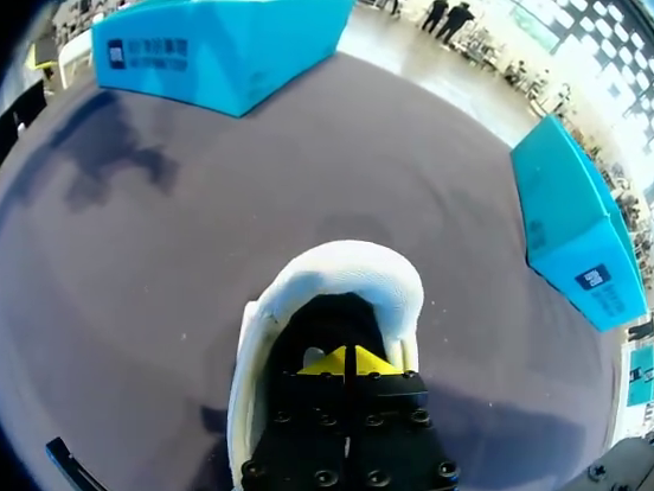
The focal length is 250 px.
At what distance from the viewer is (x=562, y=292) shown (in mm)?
253

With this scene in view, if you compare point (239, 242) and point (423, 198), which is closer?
point (239, 242)

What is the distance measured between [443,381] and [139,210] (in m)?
0.30

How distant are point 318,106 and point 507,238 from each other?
304 millimetres

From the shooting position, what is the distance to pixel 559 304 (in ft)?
0.82

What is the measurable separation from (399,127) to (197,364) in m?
0.35

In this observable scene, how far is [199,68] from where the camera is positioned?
0.19 metres

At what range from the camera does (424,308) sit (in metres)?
0.20

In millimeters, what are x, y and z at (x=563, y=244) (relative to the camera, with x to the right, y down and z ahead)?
(289, -5, 204)

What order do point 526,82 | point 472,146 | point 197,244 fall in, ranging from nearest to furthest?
point 197,244, point 472,146, point 526,82

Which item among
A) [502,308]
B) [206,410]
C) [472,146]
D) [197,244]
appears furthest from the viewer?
[472,146]

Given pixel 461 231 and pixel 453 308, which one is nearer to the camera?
pixel 453 308

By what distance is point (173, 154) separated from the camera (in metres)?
0.20

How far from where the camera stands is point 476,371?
17.8cm

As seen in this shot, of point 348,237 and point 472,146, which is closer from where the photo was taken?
point 348,237

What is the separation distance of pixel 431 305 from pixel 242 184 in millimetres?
197

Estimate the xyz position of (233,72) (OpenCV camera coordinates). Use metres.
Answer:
(-0.099, -0.174, 0.196)

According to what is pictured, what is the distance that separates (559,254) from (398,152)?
0.25 meters

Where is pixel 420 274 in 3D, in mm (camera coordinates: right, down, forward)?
(82, 26, 210)

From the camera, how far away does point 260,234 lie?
191 mm

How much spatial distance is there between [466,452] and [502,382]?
0.08 m

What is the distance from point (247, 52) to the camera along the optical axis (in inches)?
6.93

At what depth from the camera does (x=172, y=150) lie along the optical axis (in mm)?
207
